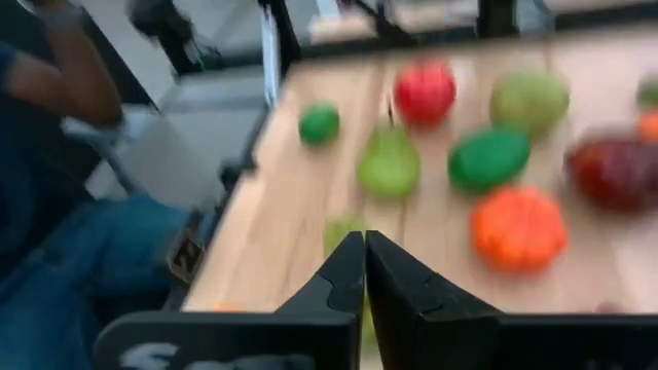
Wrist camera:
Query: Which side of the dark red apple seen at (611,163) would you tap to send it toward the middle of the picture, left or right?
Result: Right
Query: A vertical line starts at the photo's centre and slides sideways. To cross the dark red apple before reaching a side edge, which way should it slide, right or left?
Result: Right
